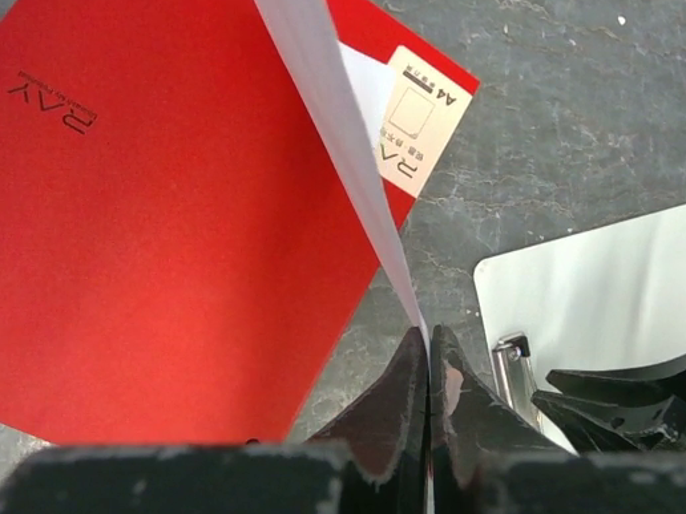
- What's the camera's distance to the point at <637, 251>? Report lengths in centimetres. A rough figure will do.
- Approximately 43 centimetres
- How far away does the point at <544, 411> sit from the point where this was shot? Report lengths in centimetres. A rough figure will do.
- Approximately 37 centimetres
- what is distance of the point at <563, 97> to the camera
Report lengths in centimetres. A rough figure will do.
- Approximately 42 centimetres
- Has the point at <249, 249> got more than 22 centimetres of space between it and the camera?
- Yep
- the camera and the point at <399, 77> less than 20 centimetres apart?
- Nope
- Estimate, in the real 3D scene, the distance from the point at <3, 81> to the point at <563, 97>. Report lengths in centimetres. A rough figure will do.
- Approximately 35 centimetres
